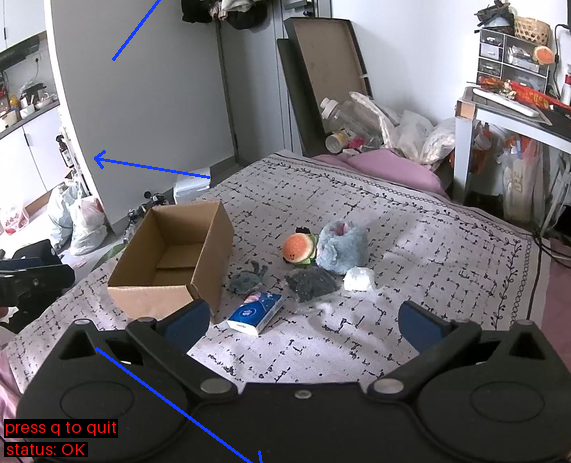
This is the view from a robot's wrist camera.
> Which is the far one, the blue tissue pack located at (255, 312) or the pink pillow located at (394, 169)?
The pink pillow.
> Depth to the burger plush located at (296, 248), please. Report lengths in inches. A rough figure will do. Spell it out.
Eighteen inches.
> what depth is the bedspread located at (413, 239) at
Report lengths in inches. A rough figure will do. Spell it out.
Twenty inches.
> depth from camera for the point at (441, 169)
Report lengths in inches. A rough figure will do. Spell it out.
Thirty inches.
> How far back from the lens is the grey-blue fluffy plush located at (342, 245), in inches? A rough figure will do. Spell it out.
Seventeen inches.
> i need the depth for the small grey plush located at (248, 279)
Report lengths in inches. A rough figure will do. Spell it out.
Eighteen inches.
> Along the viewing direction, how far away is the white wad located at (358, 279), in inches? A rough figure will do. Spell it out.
Sixteen inches.
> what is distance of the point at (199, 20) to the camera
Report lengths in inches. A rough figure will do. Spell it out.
Forty-seven inches.
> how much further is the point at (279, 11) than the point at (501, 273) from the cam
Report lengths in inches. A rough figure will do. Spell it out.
Twenty-eight inches.
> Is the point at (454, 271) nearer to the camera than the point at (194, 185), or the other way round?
The point at (454, 271).
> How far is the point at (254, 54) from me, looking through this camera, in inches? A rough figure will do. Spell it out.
Fifty-three inches.
